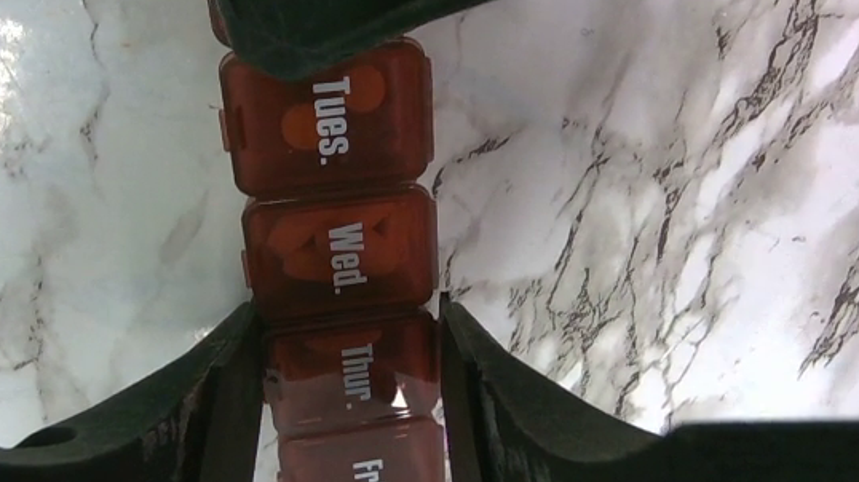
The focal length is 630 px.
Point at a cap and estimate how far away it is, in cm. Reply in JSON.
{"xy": [348, 125], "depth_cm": 12.0}
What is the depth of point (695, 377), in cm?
19.1
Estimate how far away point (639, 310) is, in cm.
17.8
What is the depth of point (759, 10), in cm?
15.3
